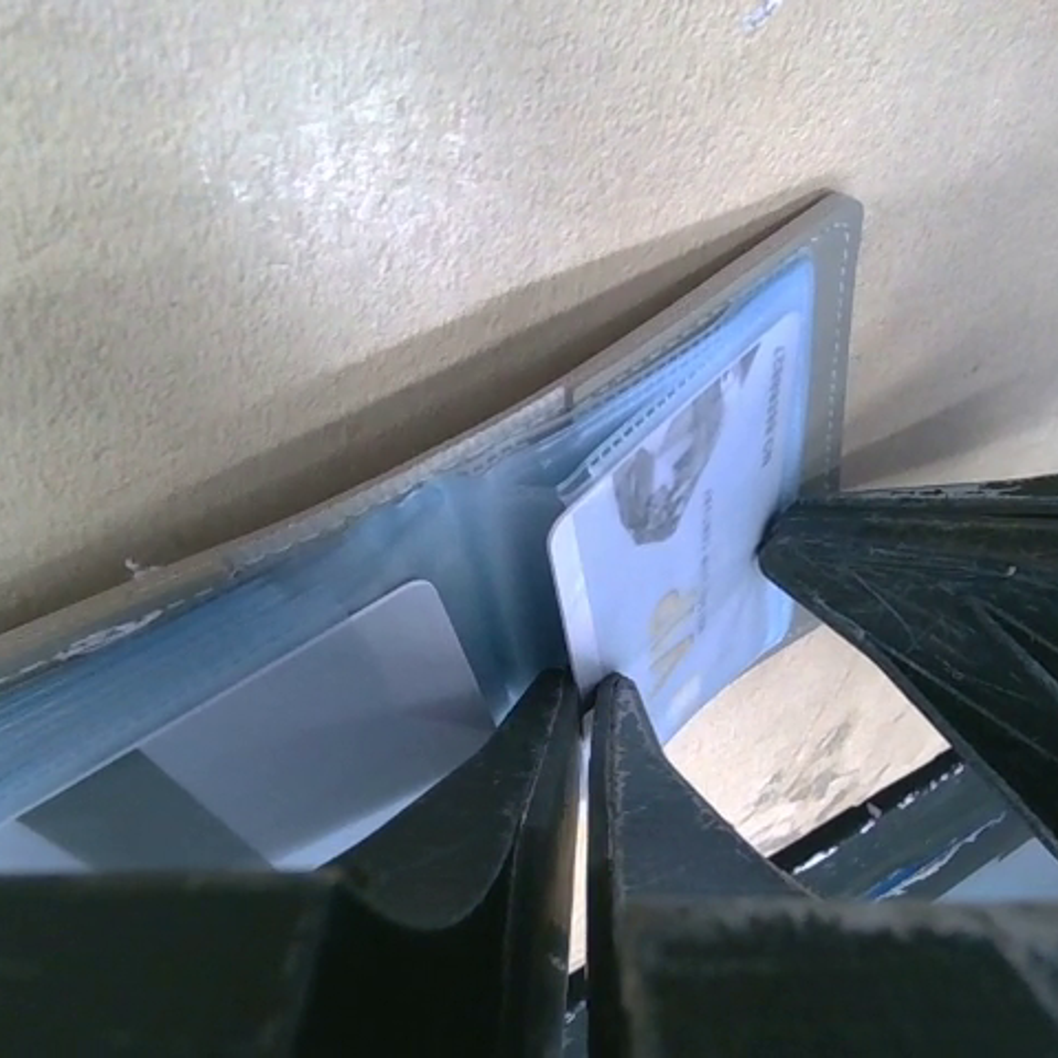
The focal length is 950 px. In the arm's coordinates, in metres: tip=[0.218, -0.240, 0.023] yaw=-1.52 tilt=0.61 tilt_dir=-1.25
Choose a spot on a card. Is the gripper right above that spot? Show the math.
Card: pixel (673, 607)
Going straight down, the gripper lands at: (530, 624)
Offset right in the picture ~ 0.019 m
Offset up in the picture ~ 0.005 m
Picture right, in the arm's axes = (cos(yaw), sin(yaw)) = (cos(-1.52), sin(-1.52)) = (0.051, -0.999)
Picture up, in the arm's axes = (-sin(yaw), cos(yaw)) = (0.999, 0.051)
Move = offset right * picture right + offset up * picture up = 0.019 * (0.051, -0.999) + 0.005 * (0.999, 0.051) = (0.006, -0.019) m
New position = tip + move = (0.218, -0.240) + (0.006, -0.019) = (0.224, -0.259) m
Distance to move = sqrt(0.006**2 + (-0.019)**2) = 0.01992 m
Lined up (within 0.02 m)? 0.01992 < 0.02, so yes
